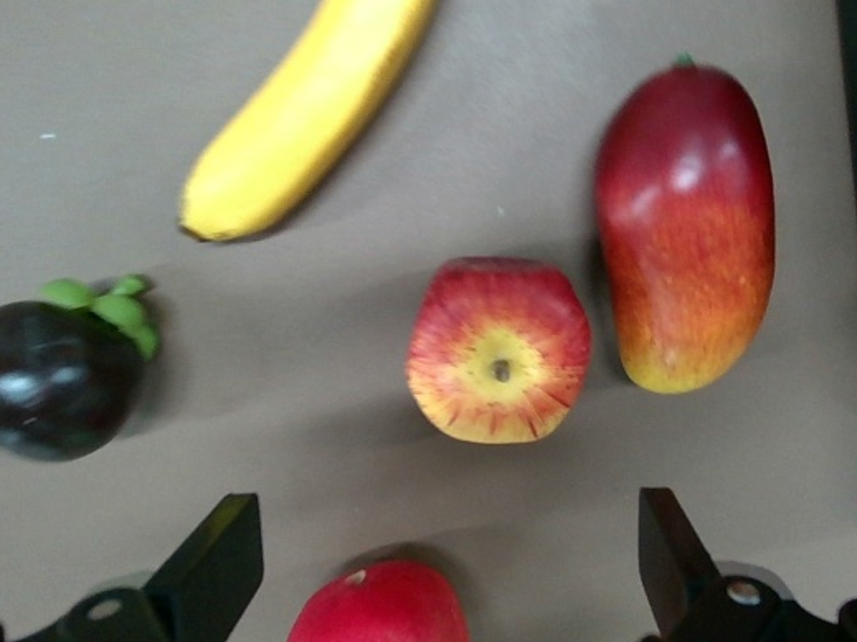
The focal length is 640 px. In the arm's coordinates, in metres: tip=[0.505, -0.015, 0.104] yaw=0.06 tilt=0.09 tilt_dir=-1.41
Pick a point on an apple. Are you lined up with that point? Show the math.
Apple: pixel (501, 334)
Where the gripper would land: (461, 423)
Offset right in the image ≈ 0.014 m
Offset up in the image ≈ 0.030 m
Image right, in the arm's axes = (cos(yaw), sin(yaw)) = (cos(0.06), sin(0.06)) = (0.998, 0.060)
Image up, in the arm's axes = (-sin(yaw), cos(yaw)) = (-0.060, 0.998)
Move = offset right · image right + offset up · image up = 0.014 · (0.998, 0.060) + 0.030 · (-0.060, 0.998) = (0.012, 0.031) m
Target = tip + move = (0.505, -0.015) + (0.012, 0.031) = (0.517, 0.016) m
Distance to move = √(0.012² + 0.031²) = 0.033 m
Lined up (within 0.02 m)? 0.033 ≥ 0.02, so no
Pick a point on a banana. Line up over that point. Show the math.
Banana: pixel (299, 122)
Where the gripper would land: (461, 423)
Offset right in the image ≈ -0.054 m
Offset up in the image ≈ 0.100 m
Image right, in the arm's axes = (cos(yaw), sin(yaw)) = (cos(0.06), sin(0.06)) = (0.998, 0.060)
Image up, in the arm's axes = (-sin(yaw), cos(yaw)) = (-0.060, 0.998)
Move = offset right · image right + offset up · image up = -0.054 · (0.998, 0.060) + 0.100 · (-0.060, 0.998) = (-0.060, 0.097) m
Target = tip + move = (0.505, -0.015) + (-0.060, 0.097) = (0.445, 0.082) m
Distance to move = √((-0.060)² + 0.097²) = 0.114 m
Lined up before the move (within 0.02 m)? 0.114 ≥ 0.02, so no
